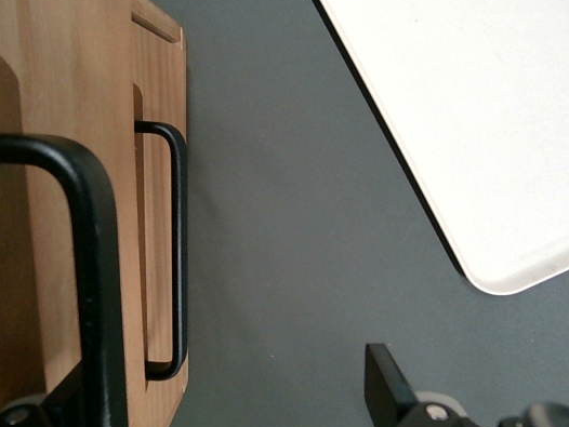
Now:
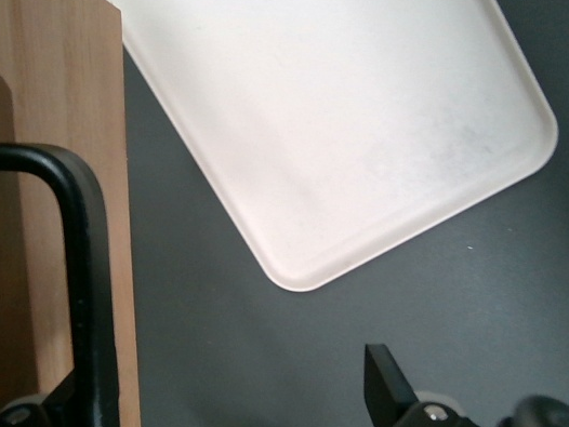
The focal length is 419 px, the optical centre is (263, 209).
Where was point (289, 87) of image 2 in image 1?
[509, 84]
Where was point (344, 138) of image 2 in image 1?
[562, 139]
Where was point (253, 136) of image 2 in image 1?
[465, 135]
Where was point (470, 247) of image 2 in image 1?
out of view
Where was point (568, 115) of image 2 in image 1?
out of view
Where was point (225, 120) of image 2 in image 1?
[436, 117]
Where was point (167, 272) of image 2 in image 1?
[355, 273]
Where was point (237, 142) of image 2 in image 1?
[447, 140]
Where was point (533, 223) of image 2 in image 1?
out of view
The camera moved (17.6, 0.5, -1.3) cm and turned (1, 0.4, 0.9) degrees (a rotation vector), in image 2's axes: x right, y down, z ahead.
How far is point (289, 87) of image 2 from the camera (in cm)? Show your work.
Match in image 1: (509, 84)
Lens distortion: small
With the camera's turn undone = (509, 84) rotated by (-1, -0.4, -0.9) degrees = (502, 89)
Shift in x = 502 − 289 = 213 px
Pixels from centre = 502 − 263 = 239 px
Depth = (focal length × move right − pixels from centre × move ahead) ÷ shift = (419 × 17.6 − 239 × (-1.3)) ÷ 213 = (7374.4 − (-310.7)) ÷ 213 = 7685.1 ÷ 213 = 36.1 cm
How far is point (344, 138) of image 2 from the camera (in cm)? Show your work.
Match in image 1: (562, 139)
Lens distortion: small
With the camera's turn undone = (562, 139) rotated by (-1, -0.4, -0.9) degrees = (556, 142)
Shift in x = 556 − 344 = 212 px
Pixels from centre = 556 − 263 = 293 px
Depth = (focal length × move right − pixels from centre × move ahead) ÷ shift = (419 × 17.6 − 293 × (-1.3)) ÷ 212 = (7374.4 − (-380.9)) ÷ 212 = 7755.3 ÷ 212 = 36.6 cm
